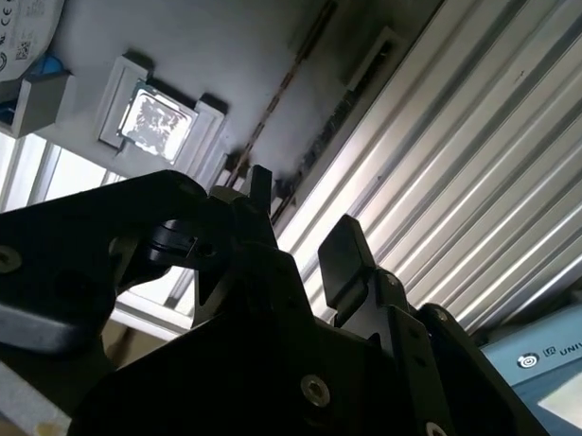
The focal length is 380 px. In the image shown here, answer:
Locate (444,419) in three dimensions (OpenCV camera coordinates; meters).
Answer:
(0.028, 0.037, 0.069)

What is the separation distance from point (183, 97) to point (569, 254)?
0.310 m

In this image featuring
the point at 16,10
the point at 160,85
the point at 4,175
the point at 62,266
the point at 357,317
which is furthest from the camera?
the point at 4,175

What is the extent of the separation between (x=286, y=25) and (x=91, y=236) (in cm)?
17.4

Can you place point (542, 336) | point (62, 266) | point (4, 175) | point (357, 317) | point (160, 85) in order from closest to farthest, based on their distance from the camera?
point (62, 266), point (357, 317), point (160, 85), point (4, 175), point (542, 336)

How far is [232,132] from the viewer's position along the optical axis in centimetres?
23.2

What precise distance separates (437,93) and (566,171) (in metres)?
0.114

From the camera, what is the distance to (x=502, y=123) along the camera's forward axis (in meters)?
0.243

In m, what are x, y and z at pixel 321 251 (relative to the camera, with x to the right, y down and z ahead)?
(0.013, 0.014, 0.155)

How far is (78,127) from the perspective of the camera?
22.7cm

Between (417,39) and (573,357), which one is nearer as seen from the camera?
(417,39)

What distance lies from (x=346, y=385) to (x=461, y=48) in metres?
0.218

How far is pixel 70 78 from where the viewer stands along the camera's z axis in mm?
214

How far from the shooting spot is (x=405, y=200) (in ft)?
0.877

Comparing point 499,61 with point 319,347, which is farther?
point 499,61

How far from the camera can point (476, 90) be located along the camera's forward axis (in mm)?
232

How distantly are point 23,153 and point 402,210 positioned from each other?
0.856ft

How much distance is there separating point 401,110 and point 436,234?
100 millimetres

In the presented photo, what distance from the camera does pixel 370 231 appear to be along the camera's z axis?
279 mm

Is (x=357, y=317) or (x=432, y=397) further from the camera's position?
(x=357, y=317)

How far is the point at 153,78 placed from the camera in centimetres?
21.5

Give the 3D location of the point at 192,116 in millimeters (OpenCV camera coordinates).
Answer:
(-57, -59, 217)

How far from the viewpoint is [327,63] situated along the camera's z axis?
0.216m
